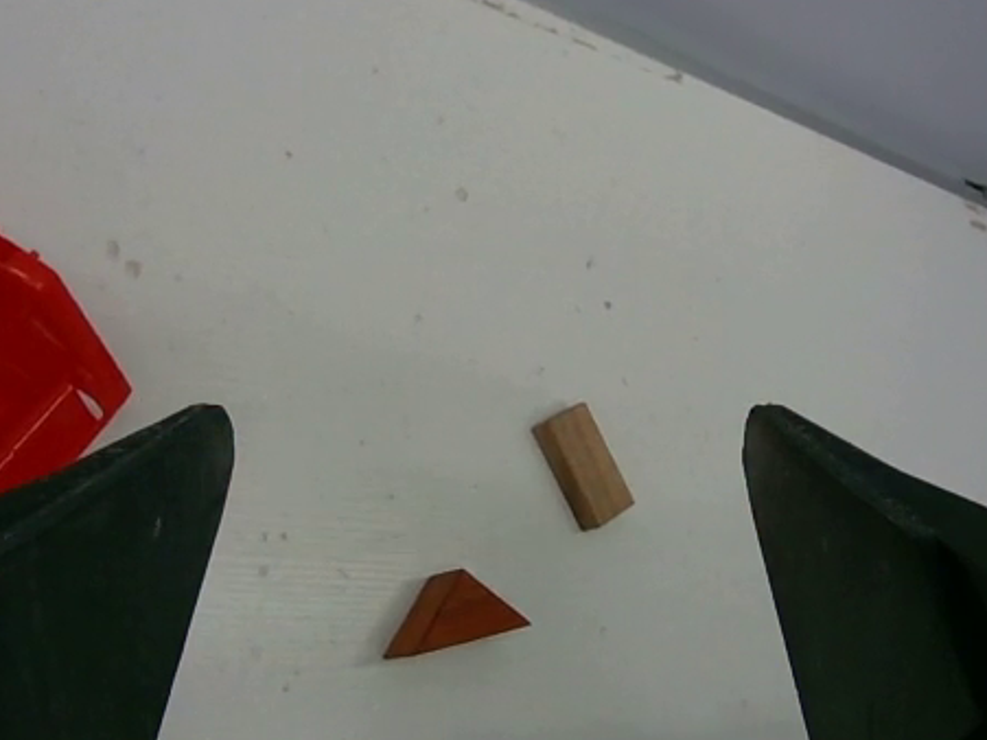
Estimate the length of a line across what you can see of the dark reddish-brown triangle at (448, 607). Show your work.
Physical span: about 3.0 cm
Opposite edges: (440, 573), (458, 643)
Apparent span = sqrt((458 - 440)^2 + (643 - 573)^2) = 72 px
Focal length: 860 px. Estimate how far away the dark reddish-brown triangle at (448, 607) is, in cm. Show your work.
Depth = focal length * physical span / apparent span = 860 * 3.0 / 72 = 35.8 cm
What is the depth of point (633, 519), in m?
0.46
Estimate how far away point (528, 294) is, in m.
0.47
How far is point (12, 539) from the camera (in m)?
0.09
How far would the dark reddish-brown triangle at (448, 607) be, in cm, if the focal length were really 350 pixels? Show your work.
Depth = focal length * physical span / apparent span = 350 * 3.0 / 72 = 14.6 cm
